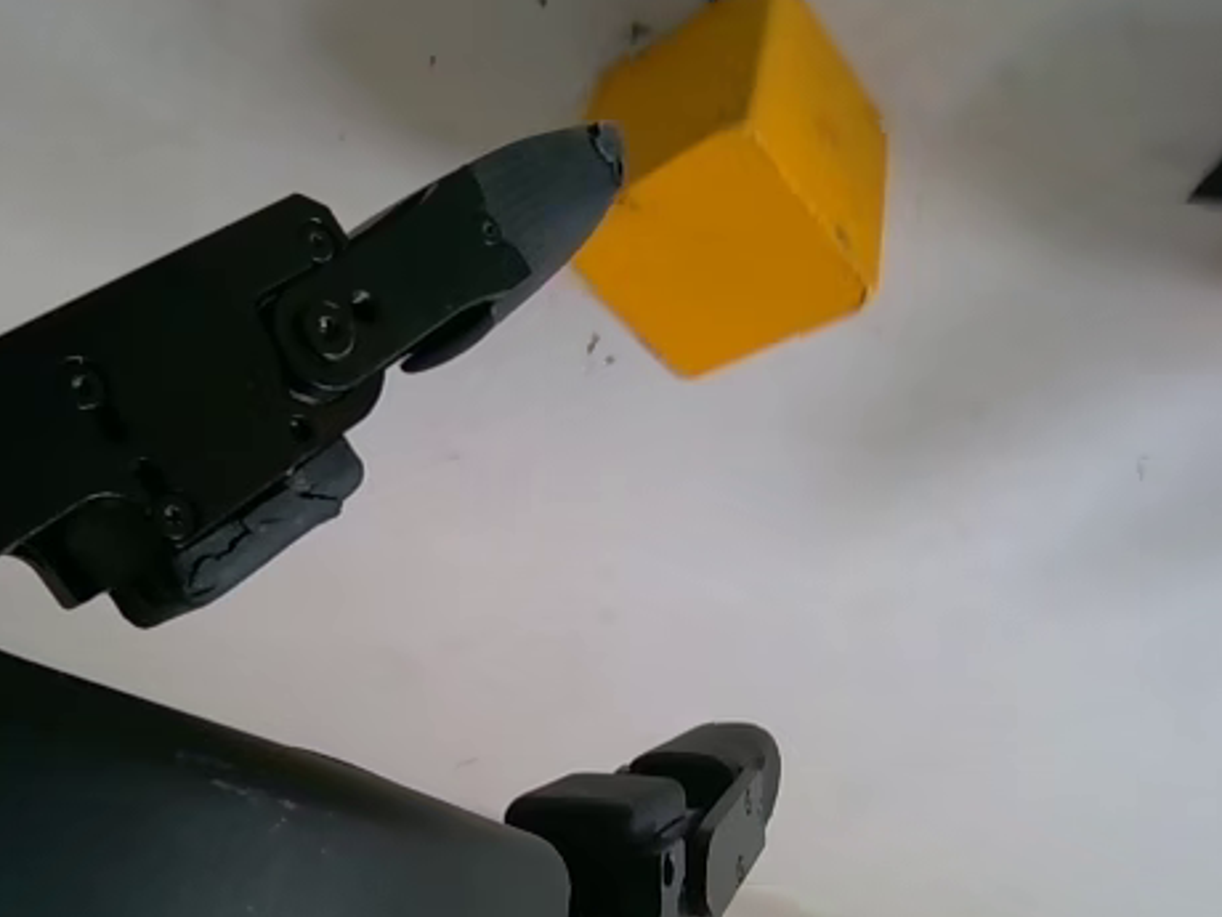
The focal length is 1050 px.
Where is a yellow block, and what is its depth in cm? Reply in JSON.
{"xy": [739, 179], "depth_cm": 18.1}
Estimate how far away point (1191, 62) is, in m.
0.191
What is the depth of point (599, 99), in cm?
22.2
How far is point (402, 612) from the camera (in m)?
0.447
